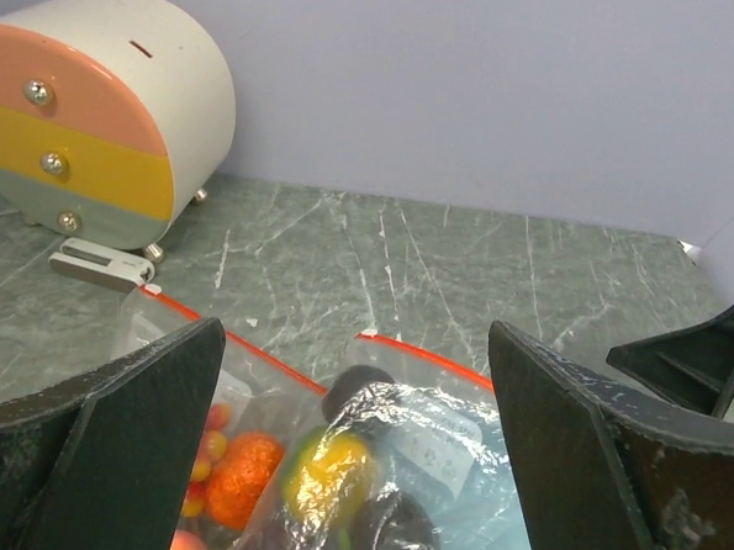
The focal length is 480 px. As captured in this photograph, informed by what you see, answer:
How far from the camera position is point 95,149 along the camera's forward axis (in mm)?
464

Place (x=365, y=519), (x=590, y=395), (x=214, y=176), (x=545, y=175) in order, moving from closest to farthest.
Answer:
(x=590, y=395), (x=365, y=519), (x=214, y=176), (x=545, y=175)

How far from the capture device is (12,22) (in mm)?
410

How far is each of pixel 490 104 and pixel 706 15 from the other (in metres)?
0.283

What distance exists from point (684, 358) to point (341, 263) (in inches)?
17.19

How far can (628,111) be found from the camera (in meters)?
0.701

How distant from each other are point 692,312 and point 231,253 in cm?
73.0

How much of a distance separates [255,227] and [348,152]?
0.592 ft

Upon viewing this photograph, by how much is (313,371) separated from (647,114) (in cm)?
61.3

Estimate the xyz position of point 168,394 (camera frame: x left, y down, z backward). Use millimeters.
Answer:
(46, 28, -112)

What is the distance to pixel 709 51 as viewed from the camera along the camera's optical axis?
2.089 ft

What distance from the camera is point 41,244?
0.570m

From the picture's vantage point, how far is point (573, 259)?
0.794m

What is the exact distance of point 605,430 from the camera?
0.079 metres

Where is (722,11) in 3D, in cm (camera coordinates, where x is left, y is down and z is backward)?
(-45.1, -33.4, -60.0)

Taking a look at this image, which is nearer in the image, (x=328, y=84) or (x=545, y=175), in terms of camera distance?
(x=328, y=84)

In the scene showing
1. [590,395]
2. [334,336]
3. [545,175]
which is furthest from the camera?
[545,175]

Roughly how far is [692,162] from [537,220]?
262 mm

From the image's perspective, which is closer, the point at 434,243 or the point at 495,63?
the point at 495,63

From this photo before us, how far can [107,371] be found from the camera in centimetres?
10.4

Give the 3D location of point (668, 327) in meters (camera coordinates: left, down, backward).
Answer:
(-0.466, 0.081, -0.735)

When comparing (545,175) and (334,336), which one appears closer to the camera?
(334,336)

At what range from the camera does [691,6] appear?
0.592 m
